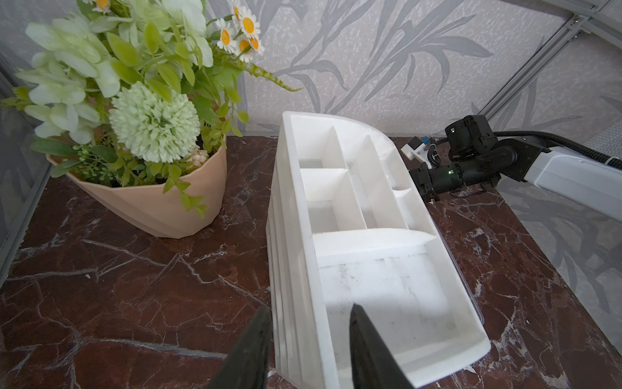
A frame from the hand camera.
Teleop question: on the wrist feed, do I drive up or down to aim at the potted plant?
Options: down | up
up
Please estimate how far the potted plant lies ahead of the gripper tips along its pointing axis.
Options: 0.18 meters | 0.28 meters | 0.12 meters
0.12 meters
Does the flower pot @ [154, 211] lie closer than 0.68 meters to the tips of the claw?
Options: Yes | No
Yes
Which way to the potted plant from the tool tip, left or right?
Options: right | left
left
